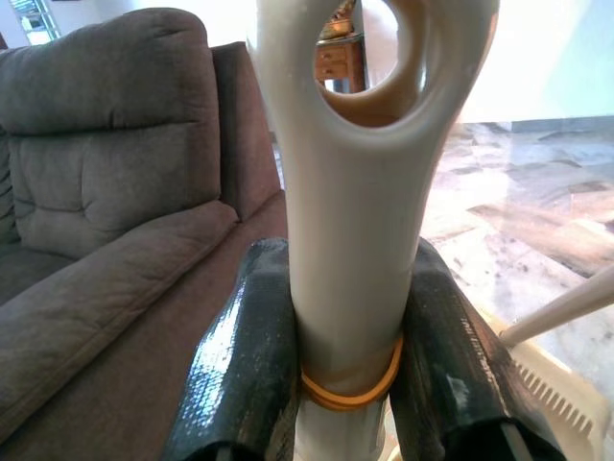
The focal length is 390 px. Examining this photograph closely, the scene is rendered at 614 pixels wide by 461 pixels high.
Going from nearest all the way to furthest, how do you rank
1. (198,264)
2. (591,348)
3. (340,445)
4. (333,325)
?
(333,325) < (340,445) < (198,264) < (591,348)

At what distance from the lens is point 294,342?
0.062 m

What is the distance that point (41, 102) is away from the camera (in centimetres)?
92.0

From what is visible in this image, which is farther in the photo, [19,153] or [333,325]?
[19,153]

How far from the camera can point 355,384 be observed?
6.9 centimetres

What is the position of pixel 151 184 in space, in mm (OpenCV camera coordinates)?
(-345, -96, 841)

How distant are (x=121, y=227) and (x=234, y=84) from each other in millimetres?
418

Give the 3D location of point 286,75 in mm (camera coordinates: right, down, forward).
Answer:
(-4, -28, 71)

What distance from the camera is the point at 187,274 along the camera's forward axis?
788 mm

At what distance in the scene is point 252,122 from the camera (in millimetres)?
943

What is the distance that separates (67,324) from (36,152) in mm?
677

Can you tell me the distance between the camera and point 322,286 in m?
0.059

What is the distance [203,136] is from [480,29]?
833mm

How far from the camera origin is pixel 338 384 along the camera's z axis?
0.069 metres

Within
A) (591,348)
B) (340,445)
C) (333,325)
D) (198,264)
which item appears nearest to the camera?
(333,325)

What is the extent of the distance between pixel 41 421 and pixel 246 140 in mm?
655

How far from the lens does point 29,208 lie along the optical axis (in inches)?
43.43

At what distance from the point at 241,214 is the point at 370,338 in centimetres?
89.0

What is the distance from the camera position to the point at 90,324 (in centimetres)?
60.2

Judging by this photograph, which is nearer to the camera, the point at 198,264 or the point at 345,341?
the point at 345,341

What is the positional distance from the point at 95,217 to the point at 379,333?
3.289ft

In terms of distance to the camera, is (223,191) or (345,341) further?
(223,191)

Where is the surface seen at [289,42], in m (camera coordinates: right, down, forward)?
(-0.004, -0.033, 0.068)
